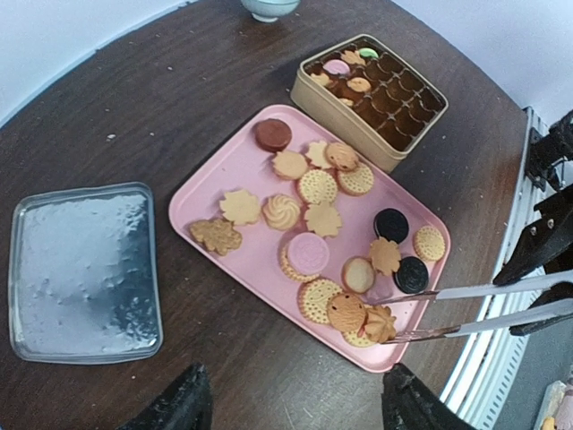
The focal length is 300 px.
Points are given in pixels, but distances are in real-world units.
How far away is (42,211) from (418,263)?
0.457 meters

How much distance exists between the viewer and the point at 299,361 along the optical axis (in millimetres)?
289

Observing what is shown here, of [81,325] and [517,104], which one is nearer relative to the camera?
[81,325]

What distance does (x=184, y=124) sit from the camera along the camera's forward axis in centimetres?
35.1

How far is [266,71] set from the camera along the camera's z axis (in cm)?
41.2

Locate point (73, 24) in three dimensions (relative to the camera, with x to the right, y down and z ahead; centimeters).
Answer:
(-34.0, -30.7, 30.8)

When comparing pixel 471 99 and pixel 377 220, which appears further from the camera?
pixel 471 99

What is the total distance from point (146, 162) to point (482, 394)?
53.4 centimetres

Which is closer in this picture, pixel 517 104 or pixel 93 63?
pixel 93 63

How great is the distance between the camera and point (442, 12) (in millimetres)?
573

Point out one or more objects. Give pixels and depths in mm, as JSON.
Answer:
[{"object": "gold tin", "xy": [344, 125], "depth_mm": 368}, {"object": "flower-shaped cookie", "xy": [380, 322], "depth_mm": 306}, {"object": "metal lid", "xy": [85, 268], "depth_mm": 264}, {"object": "pink tray", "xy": [225, 174], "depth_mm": 337}]

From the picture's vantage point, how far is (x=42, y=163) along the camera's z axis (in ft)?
0.944

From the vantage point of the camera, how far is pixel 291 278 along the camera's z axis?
31.1cm

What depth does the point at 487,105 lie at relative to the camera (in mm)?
544

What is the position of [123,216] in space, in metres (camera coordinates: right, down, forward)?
(-0.186, -0.009, 0.293)

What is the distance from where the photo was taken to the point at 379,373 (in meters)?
0.303

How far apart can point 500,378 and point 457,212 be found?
0.260 metres

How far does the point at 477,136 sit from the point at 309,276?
1.441ft
